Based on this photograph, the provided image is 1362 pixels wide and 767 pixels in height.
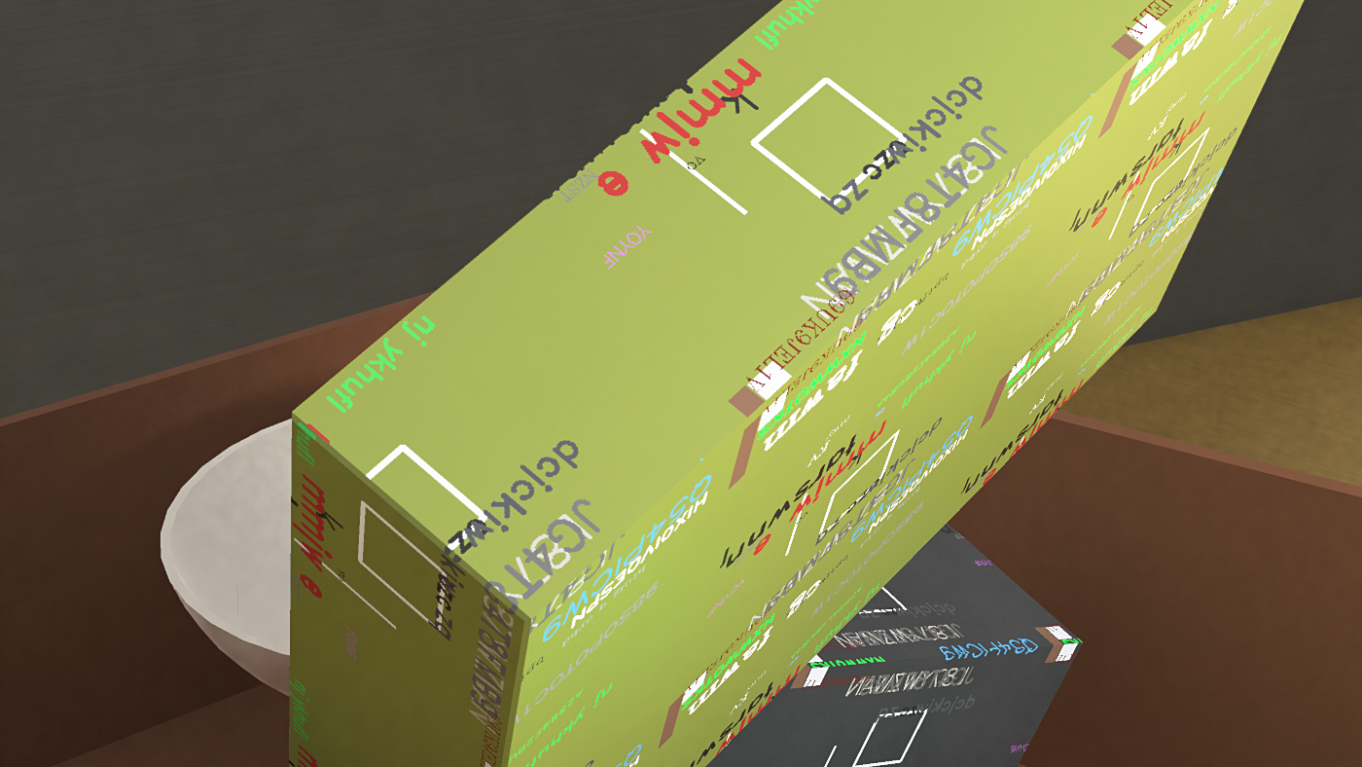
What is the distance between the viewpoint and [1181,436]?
3.374 meters

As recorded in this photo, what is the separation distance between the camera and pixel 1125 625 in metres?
0.852

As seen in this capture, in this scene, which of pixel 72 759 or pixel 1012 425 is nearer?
pixel 1012 425

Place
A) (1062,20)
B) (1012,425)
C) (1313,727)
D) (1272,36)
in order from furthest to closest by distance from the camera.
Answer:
(1313,727) > (1012,425) > (1272,36) > (1062,20)

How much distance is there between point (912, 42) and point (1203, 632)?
0.341 m

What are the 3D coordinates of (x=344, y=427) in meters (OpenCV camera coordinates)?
(-0.056, 0.007, 0.480)

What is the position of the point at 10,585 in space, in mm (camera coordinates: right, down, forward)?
(-211, 63, 904)

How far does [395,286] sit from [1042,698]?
2.464m

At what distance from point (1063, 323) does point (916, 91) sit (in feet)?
0.451

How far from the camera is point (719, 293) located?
1.650 ft

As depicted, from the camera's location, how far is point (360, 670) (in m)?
0.534

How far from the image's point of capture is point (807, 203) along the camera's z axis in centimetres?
51.5

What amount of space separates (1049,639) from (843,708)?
0.079m

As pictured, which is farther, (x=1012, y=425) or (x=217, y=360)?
(x=217, y=360)

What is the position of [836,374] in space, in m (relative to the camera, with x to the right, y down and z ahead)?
(0.028, -0.002, 0.519)

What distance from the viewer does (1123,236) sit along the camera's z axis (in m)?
0.645

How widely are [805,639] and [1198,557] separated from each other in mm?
209

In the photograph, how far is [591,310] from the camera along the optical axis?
498 mm

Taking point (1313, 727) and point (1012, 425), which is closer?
point (1012, 425)

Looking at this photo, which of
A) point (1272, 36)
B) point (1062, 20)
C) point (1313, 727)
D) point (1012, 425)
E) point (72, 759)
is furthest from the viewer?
point (72, 759)

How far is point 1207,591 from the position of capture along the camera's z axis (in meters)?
0.826

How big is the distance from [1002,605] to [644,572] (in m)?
0.312

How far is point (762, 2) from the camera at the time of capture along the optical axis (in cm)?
334.0
